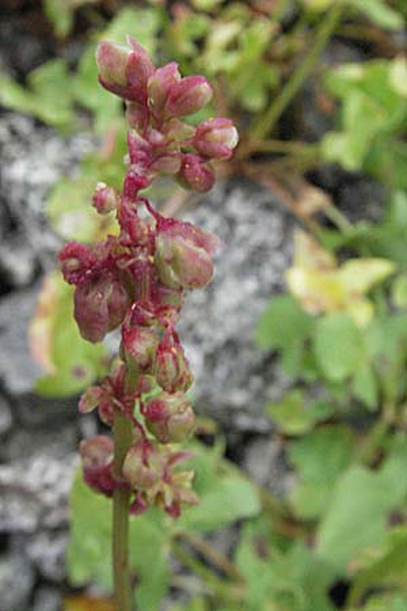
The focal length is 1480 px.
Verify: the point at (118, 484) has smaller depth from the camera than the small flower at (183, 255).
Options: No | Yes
No
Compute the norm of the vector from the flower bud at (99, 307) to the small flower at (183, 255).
0.4 inches
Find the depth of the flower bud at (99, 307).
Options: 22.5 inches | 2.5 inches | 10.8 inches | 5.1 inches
5.1 inches
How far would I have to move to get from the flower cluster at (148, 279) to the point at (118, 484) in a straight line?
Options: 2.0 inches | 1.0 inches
1.0 inches
